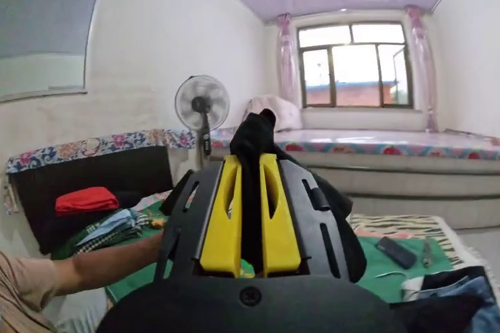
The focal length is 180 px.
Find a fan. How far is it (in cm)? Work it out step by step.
Position in the image: (201, 105)
Endpoints: (185, 125), (227, 97)
Size in pixels = sqrt((227 - 185)^2 + (125 - 97)^2) = 50 px
Physical size ≈ 43.8 cm
Depth = focal length * physical size / size in pixels = 180 * 43.8 / 50 = 157.7 cm
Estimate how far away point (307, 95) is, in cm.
356.1
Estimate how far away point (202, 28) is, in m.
2.078
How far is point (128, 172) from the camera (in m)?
1.257
